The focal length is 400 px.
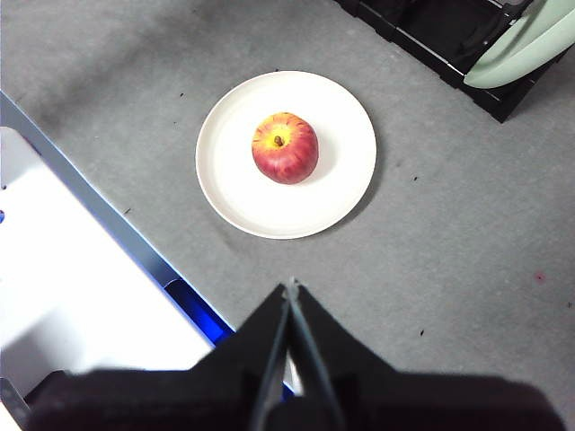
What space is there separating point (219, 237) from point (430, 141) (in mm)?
262

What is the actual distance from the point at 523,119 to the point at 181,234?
1.329ft

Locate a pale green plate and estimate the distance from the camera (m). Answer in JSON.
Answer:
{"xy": [521, 46], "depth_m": 0.334}

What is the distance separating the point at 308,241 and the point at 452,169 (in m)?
0.178

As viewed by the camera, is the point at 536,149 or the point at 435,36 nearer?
the point at 536,149

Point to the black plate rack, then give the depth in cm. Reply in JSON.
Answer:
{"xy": [431, 37], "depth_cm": 49.1}

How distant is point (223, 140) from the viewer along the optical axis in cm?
47.2

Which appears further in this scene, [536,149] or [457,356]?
[536,149]

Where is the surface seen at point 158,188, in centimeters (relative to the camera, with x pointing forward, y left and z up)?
(47.1, 15.8, 3.0)

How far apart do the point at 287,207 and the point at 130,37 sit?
0.315m

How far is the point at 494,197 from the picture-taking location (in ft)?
1.438

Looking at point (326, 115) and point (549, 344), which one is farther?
point (326, 115)

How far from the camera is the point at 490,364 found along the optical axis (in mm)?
395

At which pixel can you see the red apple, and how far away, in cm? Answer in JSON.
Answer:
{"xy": [285, 148], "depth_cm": 40.6}

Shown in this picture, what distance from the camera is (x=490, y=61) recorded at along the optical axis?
375mm

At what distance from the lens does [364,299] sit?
16.58 inches

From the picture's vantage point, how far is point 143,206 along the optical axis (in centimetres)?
46.5

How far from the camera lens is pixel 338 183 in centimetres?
44.8

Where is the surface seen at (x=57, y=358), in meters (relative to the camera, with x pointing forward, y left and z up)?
(0.421, 0.245, -0.150)

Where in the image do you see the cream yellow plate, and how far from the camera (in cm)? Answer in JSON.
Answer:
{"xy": [234, 180], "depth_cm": 46.2}

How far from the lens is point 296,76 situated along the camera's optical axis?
0.476 metres
